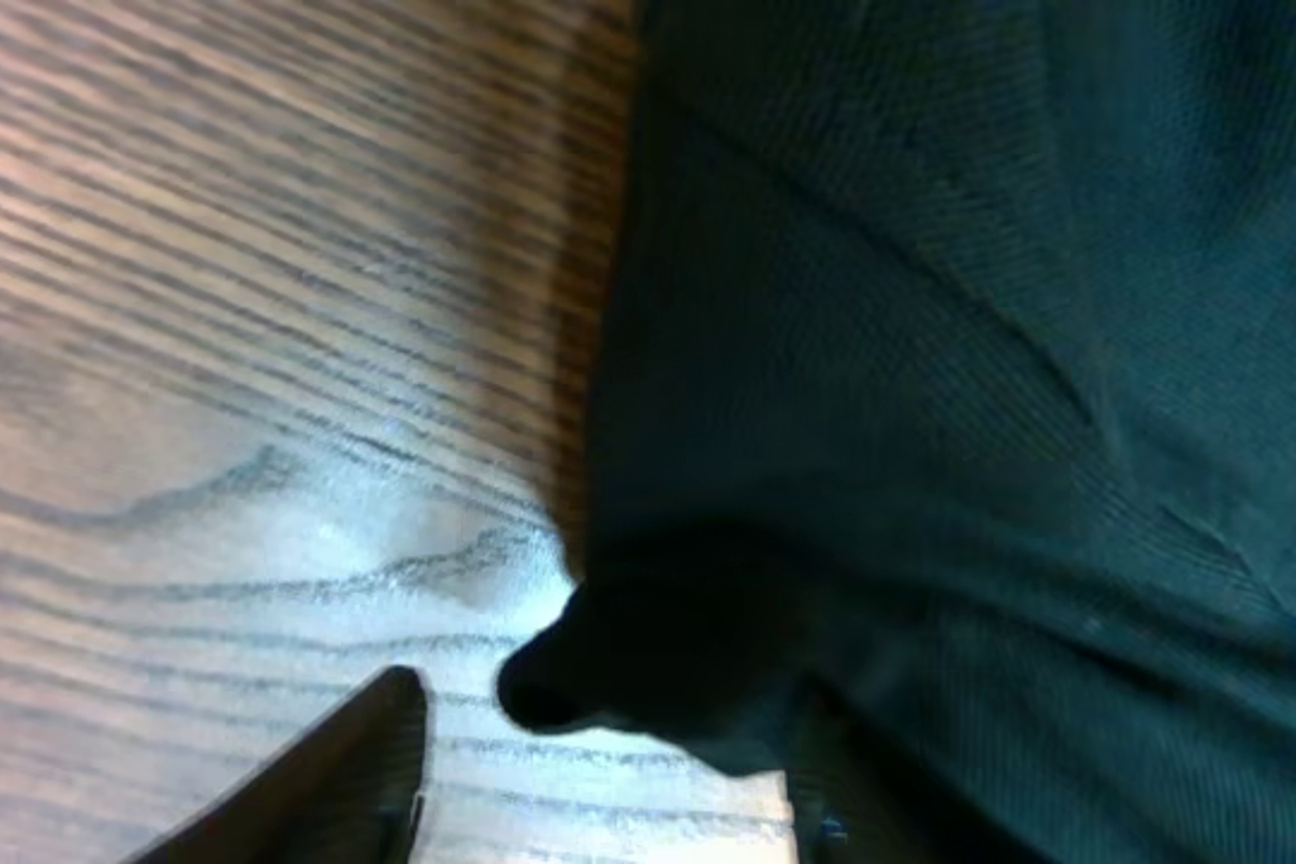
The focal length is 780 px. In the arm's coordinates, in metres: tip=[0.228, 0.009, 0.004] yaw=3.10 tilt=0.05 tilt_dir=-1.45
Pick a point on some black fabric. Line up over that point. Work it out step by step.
Black fabric: pixel (985, 406)
Going straight down, the gripper lands at: (607, 646)
Gap right in the image ≈ 0.045 m
Gap up in the image ≈ 0.036 m
Image right, in the arm's axes = (cos(yaw), sin(yaw)) = (cos(3.10), sin(3.10)) = (-0.999, 0.042)
Image up, in the arm's axes = (-sin(yaw), cos(yaw)) = (-0.042, -0.999)
Move = gap right × image right + gap up × image up = 0.045 × (-0.999, 0.042) + 0.036 × (-0.042, -0.999) = (-0.046, -0.034) m
New position = tip + move = (0.228, 0.009) + (-0.046, -0.034) = (0.182, -0.025) m
Distance to move = √((-0.046)² + (-0.034)²) = 0.057 m
Lined up to begin with (within 0.02 m)? 0.057 ≥ 0.02, so no
